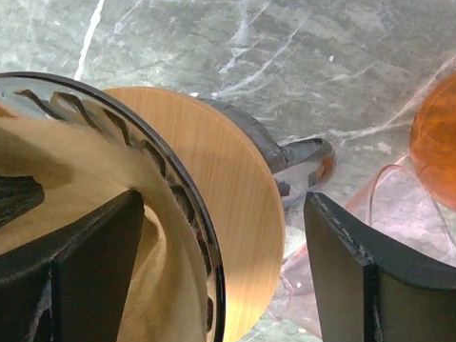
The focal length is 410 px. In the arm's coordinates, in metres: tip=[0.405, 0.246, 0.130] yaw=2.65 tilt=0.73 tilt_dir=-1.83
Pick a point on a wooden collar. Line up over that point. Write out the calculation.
Wooden collar: at (239, 179)
Going straight down, the gripper lands at: (229, 193)
Error right in the image ≈ 0.004 m
Error up in the image ≈ 0.005 m
Image right, in the arm's axes = (cos(yaw), sin(yaw)) = (cos(2.65), sin(2.65)) = (-0.882, 0.472)
Image up, in the arm's axes = (-sin(yaw), cos(yaw)) = (-0.472, -0.882)
Move = error right * image right + error up * image up = 0.004 * (-0.882, 0.472) + 0.005 * (-0.472, -0.882) = (-0.006, -0.003) m
Goal = tip + move = (0.405, 0.246) + (-0.006, -0.003) = (0.399, 0.243) m
Distance to move = sqrt((-0.006)^2 + (-0.003)^2) = 0.007 m
Lined up already (within 0.02 m)? 0.007 < 0.02, so yes
